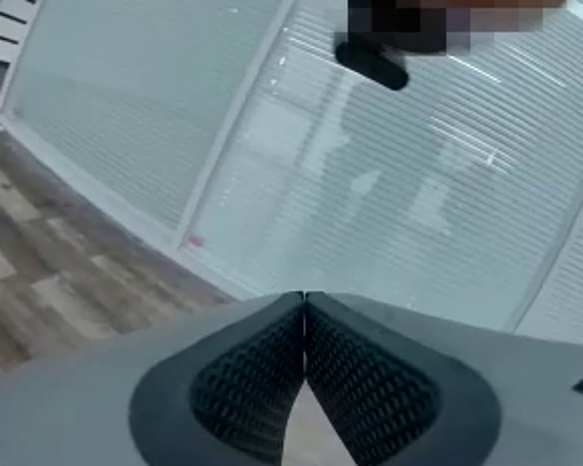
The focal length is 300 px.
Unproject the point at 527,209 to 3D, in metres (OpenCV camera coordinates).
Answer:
(0.679, -0.031, 0.751)

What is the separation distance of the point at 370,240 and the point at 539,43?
30.48 inches

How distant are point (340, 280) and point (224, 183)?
1.452 ft

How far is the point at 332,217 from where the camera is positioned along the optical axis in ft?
2.81

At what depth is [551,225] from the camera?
2.459ft

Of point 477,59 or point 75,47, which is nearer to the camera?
point 477,59

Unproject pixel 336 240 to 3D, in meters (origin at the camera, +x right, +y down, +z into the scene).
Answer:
(0.127, 0.022, 0.870)

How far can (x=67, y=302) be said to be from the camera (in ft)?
1.97

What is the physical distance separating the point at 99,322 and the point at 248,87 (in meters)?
0.70

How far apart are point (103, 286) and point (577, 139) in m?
1.36

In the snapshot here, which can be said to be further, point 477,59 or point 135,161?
point 135,161

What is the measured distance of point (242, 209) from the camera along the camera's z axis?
0.89 metres

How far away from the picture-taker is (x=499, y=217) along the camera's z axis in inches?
30.37

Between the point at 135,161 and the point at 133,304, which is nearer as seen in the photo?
the point at 133,304

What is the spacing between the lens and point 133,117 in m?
0.88

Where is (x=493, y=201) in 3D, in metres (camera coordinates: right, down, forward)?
(0.566, -0.062, 0.762)

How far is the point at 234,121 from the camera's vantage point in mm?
826

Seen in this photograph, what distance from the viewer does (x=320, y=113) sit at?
2.565 feet

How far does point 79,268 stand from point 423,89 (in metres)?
1.01

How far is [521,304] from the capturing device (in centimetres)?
82.6

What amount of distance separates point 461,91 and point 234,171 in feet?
2.26
